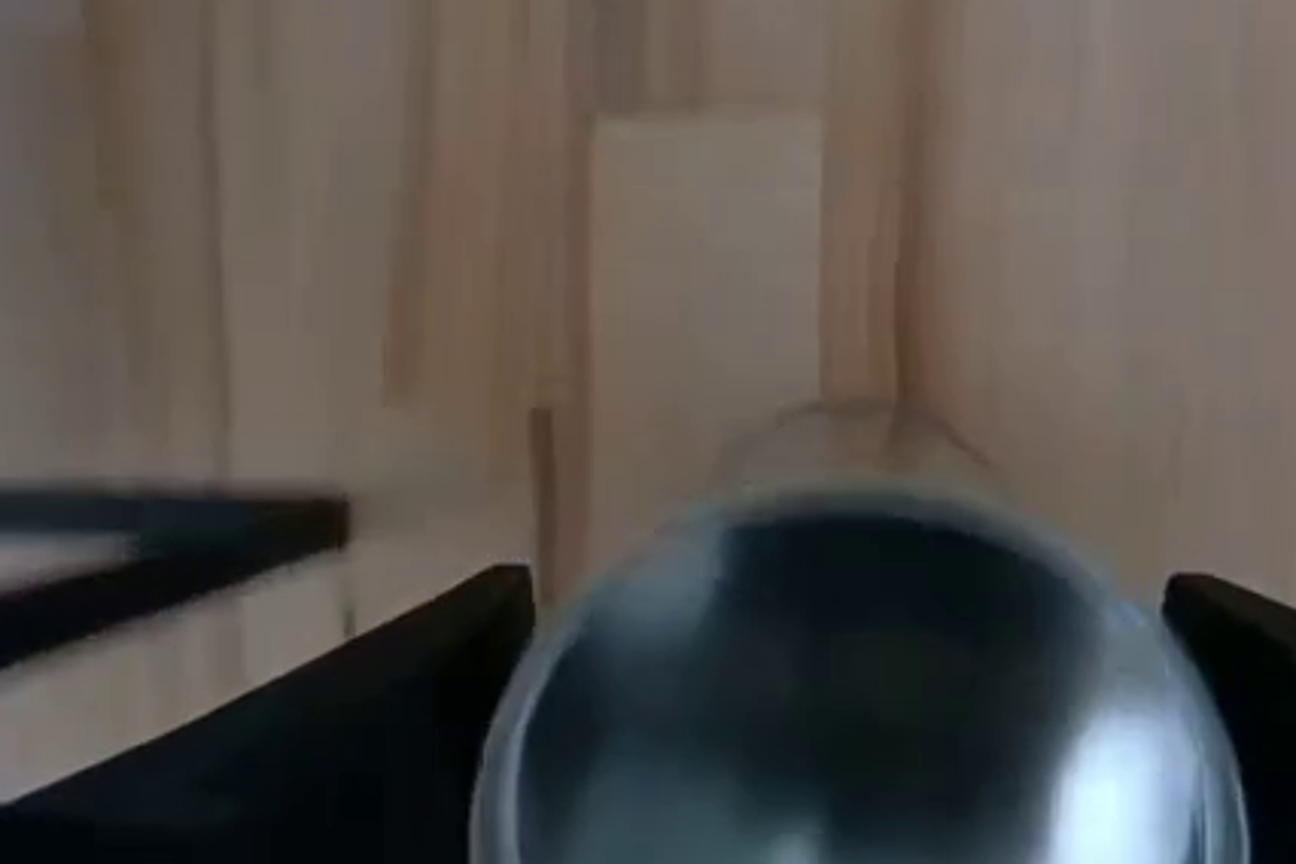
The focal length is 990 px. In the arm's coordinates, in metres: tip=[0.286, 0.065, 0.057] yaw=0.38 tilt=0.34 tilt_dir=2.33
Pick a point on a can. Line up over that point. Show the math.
Can: pixel (859, 734)
Going straight down, the gripper lands at: (873, 624)
Offset right in the picture ≈ -0.001 m
Offset up in the picture ≈ -0.004 m
Picture right, in the arm's axes = (cos(yaw), sin(yaw)) = (cos(0.38), sin(0.38)) = (0.929, 0.371)
Picture up, in the arm's axes = (-sin(yaw), cos(yaw)) = (-0.371, 0.929)
Move = offset right × picture right + offset up × picture up = -0.001 × (0.929, 0.371) + (-0.004) × (-0.371, 0.929) = (0.001, -0.004) m
Target = tip + move = (0.286, 0.065) + (0.001, -0.004) = (0.287, 0.061) m
Distance to move = √(0.001² + (-0.004)²) = 0.004 m
Lined up before moving (within 0.02 m)? 0.004 < 0.02, so yes
